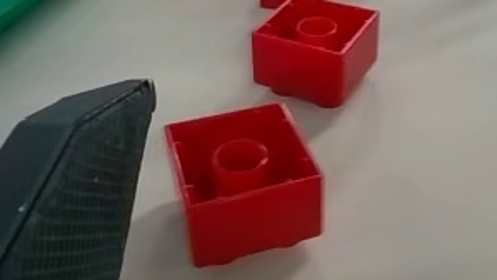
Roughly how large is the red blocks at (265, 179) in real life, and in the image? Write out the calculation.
True span ≈ 3.1 cm
Edges: (178, 197), (319, 169)
Apparent span = sqrt((319 - 178)^2 + (197 - 169)^2) = 144 px
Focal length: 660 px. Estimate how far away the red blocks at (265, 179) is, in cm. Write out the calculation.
Depth = focal length * true span / apparent span = 660 * 3.1 / 144 = 14.2 cm
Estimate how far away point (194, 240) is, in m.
0.141
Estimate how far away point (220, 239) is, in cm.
14.3
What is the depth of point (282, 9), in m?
0.213
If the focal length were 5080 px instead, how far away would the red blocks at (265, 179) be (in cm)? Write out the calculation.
Depth = focal length * true span / apparent span = 5080 * 3.1 / 144 = 109.4 cm
